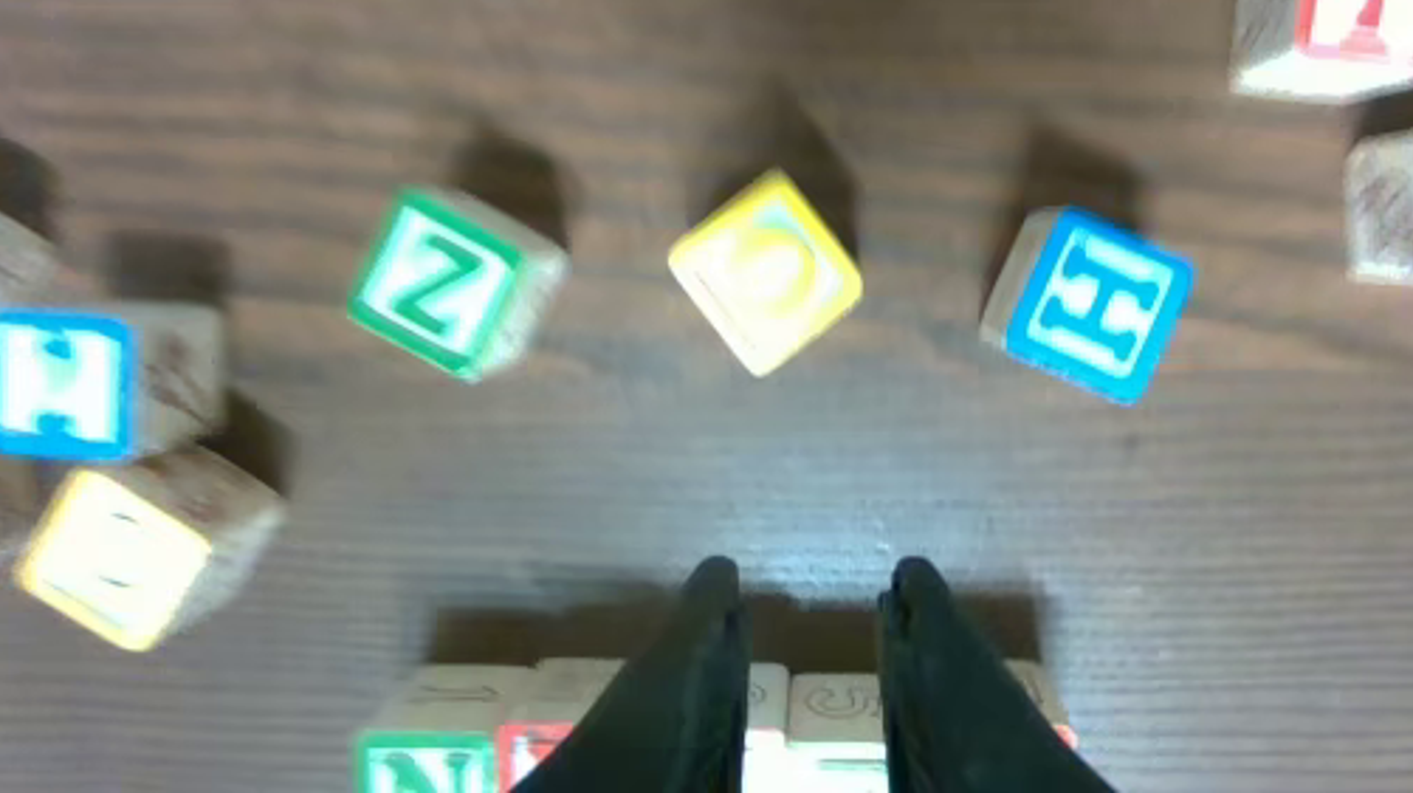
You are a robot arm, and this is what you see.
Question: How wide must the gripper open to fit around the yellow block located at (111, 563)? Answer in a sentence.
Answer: The real width of the yellow block located at (111, 563) is roughly 3 centimetres.

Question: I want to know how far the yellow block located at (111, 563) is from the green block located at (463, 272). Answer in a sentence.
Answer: From the yellow block located at (111, 563) to the green block located at (463, 272) it is 10 centimetres.

